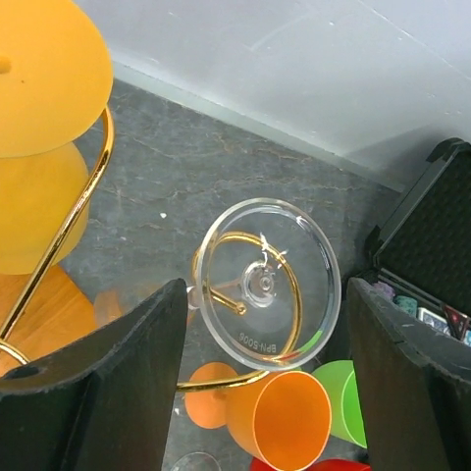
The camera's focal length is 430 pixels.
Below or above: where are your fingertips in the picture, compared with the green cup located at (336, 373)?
Above
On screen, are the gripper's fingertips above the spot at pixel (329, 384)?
Yes
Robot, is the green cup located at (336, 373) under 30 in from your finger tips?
Yes
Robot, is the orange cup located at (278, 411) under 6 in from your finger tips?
No
